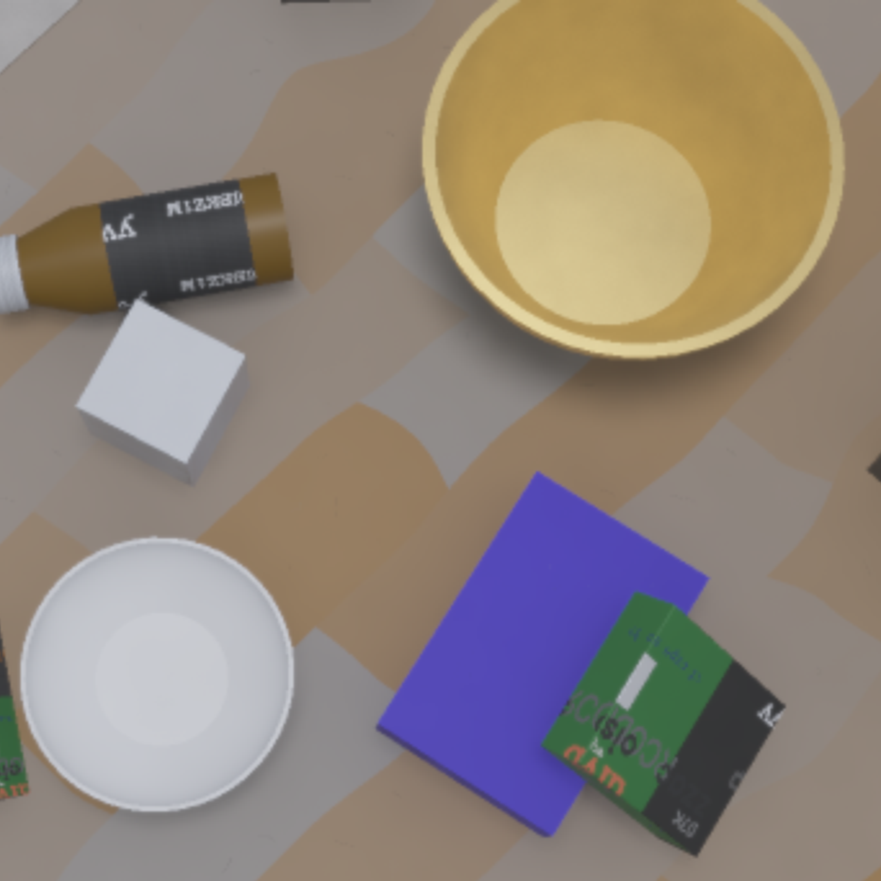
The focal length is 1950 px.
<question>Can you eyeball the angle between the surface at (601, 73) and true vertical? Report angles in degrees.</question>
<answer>25°</answer>
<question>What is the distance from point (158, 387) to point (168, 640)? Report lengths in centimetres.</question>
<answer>10.0 cm</answer>
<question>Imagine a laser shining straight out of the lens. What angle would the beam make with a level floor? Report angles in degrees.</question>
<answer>77°</answer>
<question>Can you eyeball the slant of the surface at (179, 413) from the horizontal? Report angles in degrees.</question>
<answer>0°</answer>
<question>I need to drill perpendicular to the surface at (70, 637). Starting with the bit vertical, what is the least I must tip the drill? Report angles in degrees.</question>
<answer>38°</answer>
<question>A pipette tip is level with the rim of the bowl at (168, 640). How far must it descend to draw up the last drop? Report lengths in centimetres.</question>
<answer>2.4 cm</answer>
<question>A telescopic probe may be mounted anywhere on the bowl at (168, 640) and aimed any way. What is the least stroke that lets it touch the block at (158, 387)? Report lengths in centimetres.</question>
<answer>2.6 cm</answer>
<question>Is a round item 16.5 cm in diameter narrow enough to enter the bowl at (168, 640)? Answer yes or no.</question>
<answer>No</answer>
